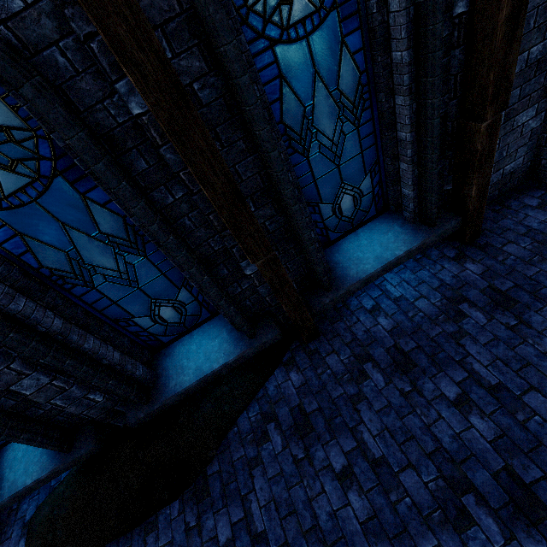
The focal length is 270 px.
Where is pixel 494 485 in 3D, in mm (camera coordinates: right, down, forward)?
(2027, 1941, 2510)

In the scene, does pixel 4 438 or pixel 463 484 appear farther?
pixel 4 438

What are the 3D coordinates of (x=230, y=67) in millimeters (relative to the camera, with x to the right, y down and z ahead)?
(-314, -1501, 1988)

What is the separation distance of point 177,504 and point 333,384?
2465 millimetres

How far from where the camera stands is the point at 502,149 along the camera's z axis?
387 cm

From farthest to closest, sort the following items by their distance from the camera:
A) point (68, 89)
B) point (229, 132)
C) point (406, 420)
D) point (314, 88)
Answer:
1. point (406, 420)
2. point (314, 88)
3. point (229, 132)
4. point (68, 89)

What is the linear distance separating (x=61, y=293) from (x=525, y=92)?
6.14 m

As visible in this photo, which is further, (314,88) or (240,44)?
(314,88)

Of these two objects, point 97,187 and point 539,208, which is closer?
point 97,187

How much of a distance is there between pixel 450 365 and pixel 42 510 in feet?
19.7

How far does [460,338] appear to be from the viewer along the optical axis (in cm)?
340

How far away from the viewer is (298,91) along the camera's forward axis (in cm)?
284

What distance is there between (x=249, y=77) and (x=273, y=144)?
1.69ft

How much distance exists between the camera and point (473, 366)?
3.16 m

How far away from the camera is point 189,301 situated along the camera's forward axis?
12.8 feet

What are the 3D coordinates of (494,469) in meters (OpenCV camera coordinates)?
(2.08, 1.84, 2.57)

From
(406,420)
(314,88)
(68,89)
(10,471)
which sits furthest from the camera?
(10,471)

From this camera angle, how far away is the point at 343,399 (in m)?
3.46

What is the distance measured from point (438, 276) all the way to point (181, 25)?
415 cm

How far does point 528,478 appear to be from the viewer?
246 centimetres

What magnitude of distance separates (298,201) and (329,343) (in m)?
2.14

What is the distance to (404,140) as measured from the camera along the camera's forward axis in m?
3.20

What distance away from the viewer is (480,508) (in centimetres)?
245
